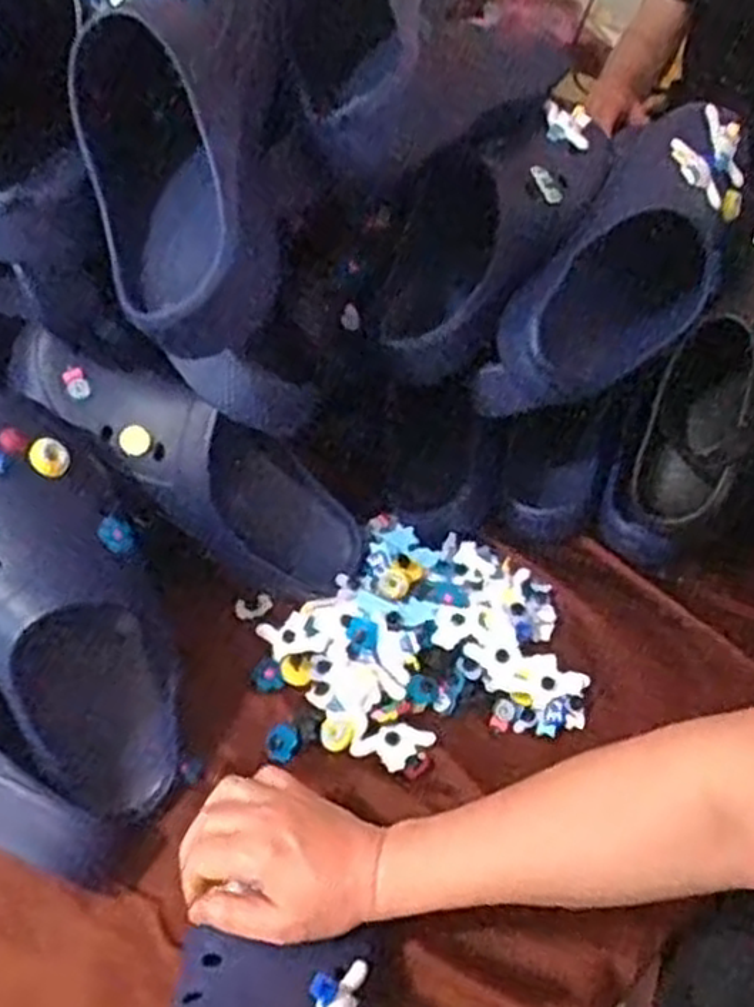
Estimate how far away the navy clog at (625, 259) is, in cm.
71.7
